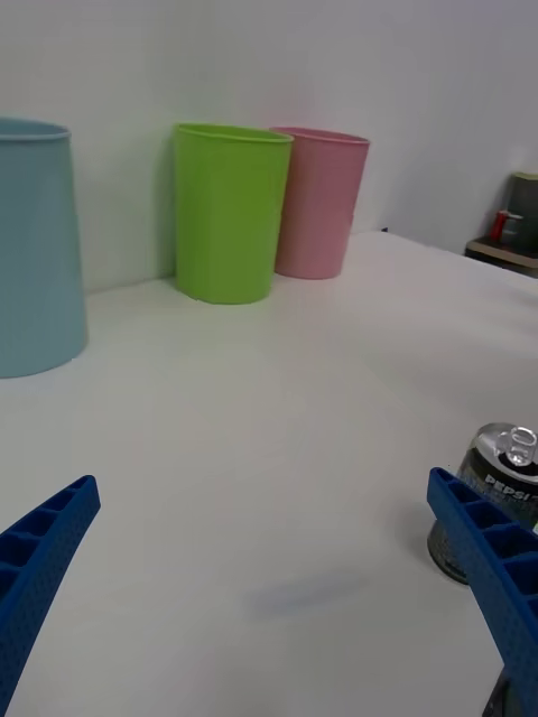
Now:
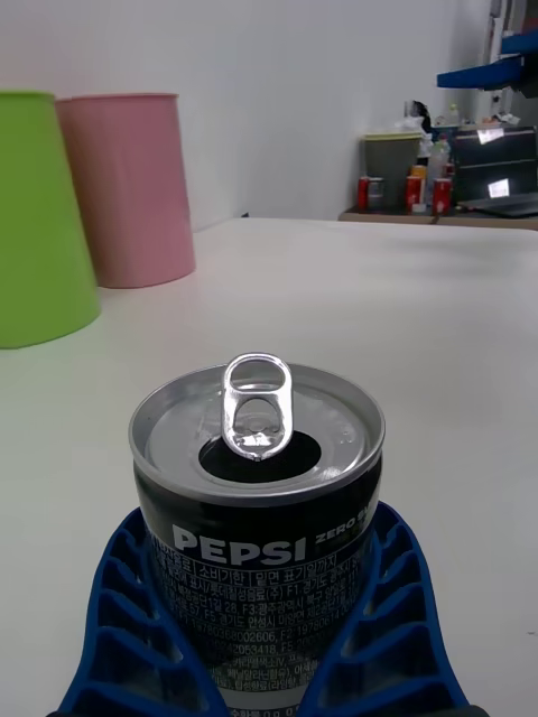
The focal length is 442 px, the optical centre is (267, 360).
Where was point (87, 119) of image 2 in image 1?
[304, 151]
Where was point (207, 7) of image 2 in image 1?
[410, 54]
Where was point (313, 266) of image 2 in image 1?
[435, 296]
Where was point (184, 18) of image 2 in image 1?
[388, 64]
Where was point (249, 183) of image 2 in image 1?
[397, 202]
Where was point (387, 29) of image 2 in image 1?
out of view
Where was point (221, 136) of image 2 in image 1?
[387, 160]
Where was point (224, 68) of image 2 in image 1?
[408, 105]
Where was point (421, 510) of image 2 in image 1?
hidden
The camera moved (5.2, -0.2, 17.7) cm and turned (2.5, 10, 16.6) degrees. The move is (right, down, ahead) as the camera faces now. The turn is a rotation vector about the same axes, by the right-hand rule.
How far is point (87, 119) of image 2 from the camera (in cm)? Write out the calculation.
Same point in image 1: (304, 151)
Lens distortion: small
With the camera's turn undone = (304, 151) rotated by (-2.5, -10, -16.6) degrees = (170, 181)
Parallax in x = 170 - 87 = 83 px
Pixels from centre = 170 - 267 = -97 px
Depth = (focal length · move right - pixels from centre · move ahead) / parallax = (442 · 5.2 - (-97) · 17.7) / 83 = (2298.4 - (-1716.9)) / 83 = 4015.3 / 83 = 48.4 cm
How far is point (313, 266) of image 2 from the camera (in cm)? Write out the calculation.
Same point in image 1: (435, 296)
Lens distortion: small
With the camera's turn undone = (435, 296) rotated by (-2.5, -10, -16.6) degrees = (331, 286)
Parallax in y = 286 - 266 = 20 px
Pixels from centre = 286 - 360 = -74 px
Depth = (focal length · move down - pixels from centre · move ahead) / parallax = (442 · (-0.2) - (-74) · 17.7) / 20 = (-88.4 - (-1309.8)) / 20 = 1221.4 / 20 = 61.1 cm
